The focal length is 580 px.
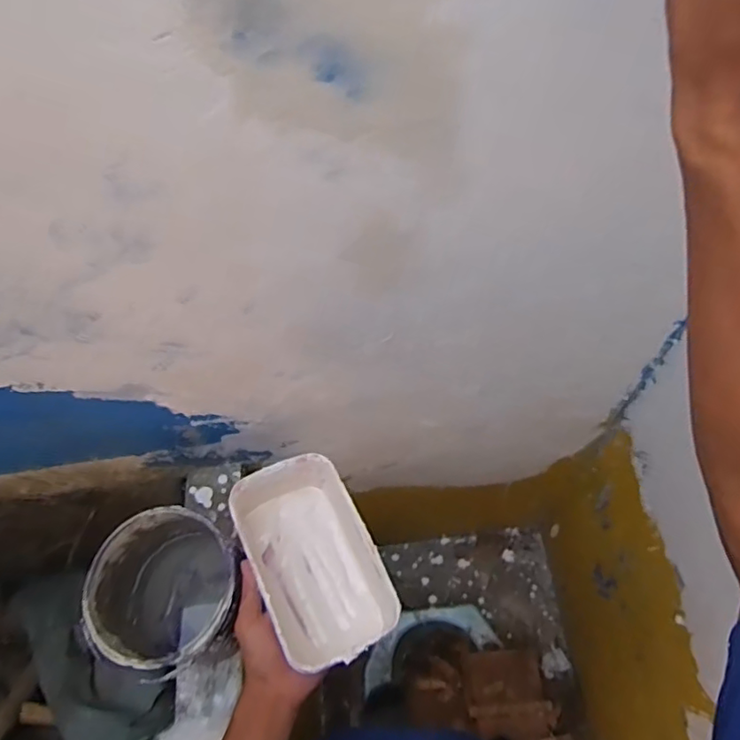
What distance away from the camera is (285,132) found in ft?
1.354

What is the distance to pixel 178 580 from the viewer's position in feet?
2.819

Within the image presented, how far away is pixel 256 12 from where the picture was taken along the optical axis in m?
0.343

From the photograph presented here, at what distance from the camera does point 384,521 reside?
1602 mm

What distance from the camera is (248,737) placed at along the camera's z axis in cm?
51.2

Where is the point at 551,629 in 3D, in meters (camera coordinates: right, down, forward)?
(0.462, 0.663, 1.480)

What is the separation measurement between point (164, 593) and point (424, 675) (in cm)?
89.0

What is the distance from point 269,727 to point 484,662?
3.521ft

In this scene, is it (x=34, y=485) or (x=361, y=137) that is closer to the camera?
(x=361, y=137)

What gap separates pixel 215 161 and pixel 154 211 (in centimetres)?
7.4

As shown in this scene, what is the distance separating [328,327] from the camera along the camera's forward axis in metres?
0.631

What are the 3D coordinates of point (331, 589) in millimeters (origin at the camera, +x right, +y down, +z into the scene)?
(-39, 222, 587)

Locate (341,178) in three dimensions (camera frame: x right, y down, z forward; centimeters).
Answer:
(-2.2, -14.9, 45.2)

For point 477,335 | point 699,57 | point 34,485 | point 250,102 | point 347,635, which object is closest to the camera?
point 699,57

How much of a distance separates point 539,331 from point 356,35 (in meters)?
0.469

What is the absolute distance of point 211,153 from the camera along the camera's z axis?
41.8 centimetres

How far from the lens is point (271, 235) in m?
0.488

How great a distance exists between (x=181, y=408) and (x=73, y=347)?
0.605 ft

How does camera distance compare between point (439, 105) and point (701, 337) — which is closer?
point (701, 337)

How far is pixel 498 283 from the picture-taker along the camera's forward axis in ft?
2.085

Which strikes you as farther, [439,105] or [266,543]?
[266,543]

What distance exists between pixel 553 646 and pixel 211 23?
1545mm

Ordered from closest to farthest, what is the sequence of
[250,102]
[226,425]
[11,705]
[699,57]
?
[699,57] → [250,102] → [226,425] → [11,705]
